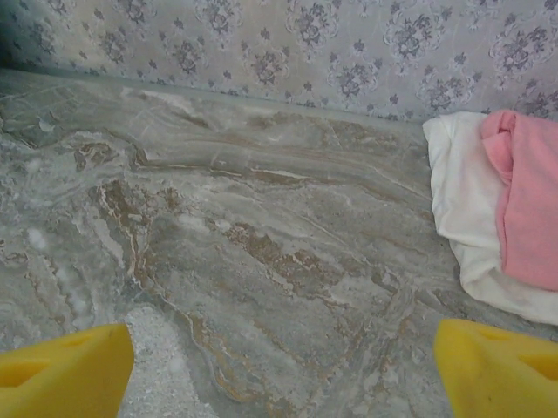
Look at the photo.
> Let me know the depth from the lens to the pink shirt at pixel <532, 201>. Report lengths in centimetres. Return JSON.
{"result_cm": 32.7}
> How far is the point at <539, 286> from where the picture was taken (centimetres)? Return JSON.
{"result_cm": 28.8}
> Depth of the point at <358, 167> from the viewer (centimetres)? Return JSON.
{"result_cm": 39.6}
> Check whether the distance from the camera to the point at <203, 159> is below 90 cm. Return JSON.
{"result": true}
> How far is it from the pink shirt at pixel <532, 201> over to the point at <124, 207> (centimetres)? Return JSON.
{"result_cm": 41.3}
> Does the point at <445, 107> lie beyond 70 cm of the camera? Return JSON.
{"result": false}
